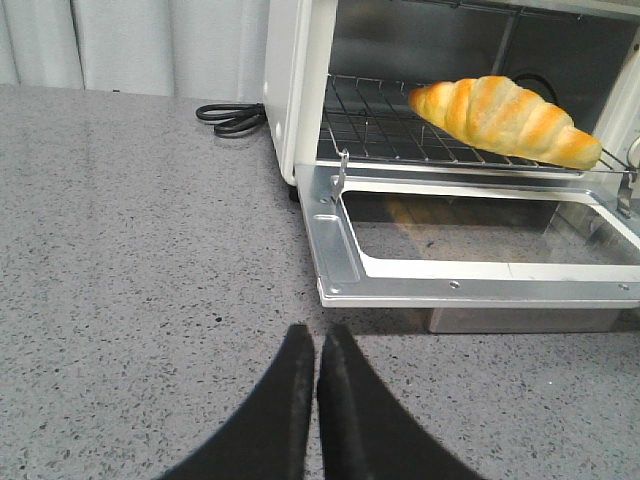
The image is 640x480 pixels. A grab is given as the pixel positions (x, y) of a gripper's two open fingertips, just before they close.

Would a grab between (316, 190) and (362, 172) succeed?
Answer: Yes

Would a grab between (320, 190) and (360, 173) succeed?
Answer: Yes

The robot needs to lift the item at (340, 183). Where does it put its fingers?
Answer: [[307, 186], [368, 174]]

